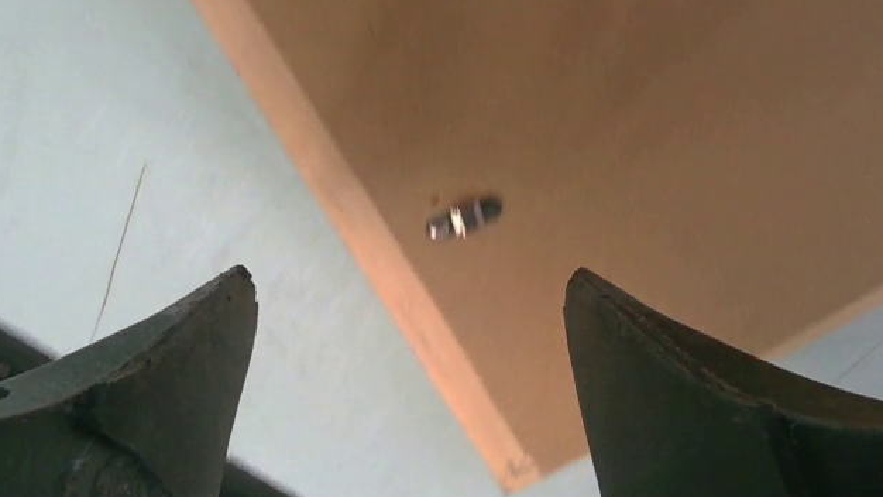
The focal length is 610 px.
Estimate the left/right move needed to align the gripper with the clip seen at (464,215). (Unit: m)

Looks like 0.016 m right.

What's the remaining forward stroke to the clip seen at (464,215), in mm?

Looks like 34 mm.

